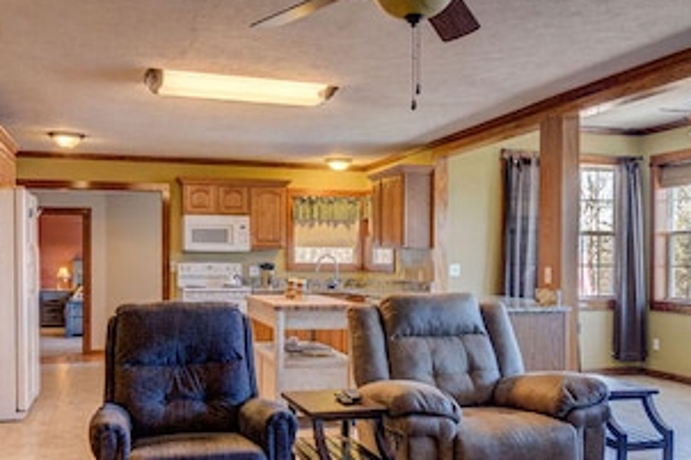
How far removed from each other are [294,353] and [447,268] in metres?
2.53

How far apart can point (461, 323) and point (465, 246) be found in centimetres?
402

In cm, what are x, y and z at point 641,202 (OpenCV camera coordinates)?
(306, -26, 780)

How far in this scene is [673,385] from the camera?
7116mm

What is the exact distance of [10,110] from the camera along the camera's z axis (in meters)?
6.04

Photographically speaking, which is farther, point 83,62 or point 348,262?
point 348,262

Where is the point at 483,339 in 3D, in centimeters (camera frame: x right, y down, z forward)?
(70, 56, 373)

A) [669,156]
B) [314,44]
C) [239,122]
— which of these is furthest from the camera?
[669,156]

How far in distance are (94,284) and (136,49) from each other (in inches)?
227

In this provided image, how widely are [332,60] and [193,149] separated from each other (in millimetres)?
3555

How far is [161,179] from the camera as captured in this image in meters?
8.36

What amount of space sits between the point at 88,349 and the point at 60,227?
428cm

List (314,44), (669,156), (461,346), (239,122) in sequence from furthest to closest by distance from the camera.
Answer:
(669,156) > (239,122) > (314,44) > (461,346)

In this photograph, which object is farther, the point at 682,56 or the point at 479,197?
the point at 479,197

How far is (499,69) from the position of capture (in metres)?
4.92

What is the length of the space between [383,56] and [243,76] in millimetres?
1056

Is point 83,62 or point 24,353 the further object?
point 24,353

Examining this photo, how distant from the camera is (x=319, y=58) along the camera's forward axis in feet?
15.2

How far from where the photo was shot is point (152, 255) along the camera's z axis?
32.0 ft

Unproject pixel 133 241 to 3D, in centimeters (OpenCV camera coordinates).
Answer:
(-283, 17, 972)

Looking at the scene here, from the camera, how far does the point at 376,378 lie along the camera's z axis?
11.3 ft

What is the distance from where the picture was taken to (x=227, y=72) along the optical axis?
4.96m

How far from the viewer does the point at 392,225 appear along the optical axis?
315 inches
